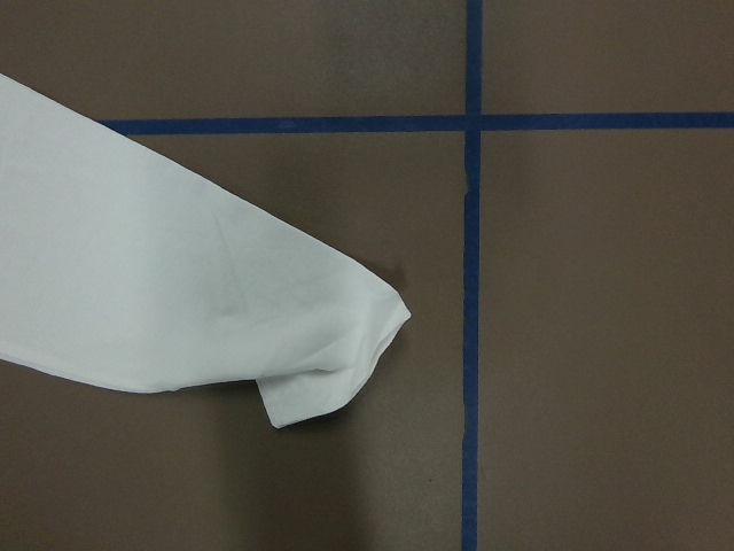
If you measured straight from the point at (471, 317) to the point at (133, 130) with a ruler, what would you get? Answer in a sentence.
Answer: I get 25.5 centimeters.
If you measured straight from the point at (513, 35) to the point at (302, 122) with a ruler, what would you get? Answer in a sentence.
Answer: I get 14.6 centimeters.
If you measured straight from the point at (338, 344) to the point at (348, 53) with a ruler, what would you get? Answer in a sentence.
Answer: I get 18.7 centimeters.
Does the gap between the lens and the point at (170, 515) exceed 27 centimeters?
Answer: yes
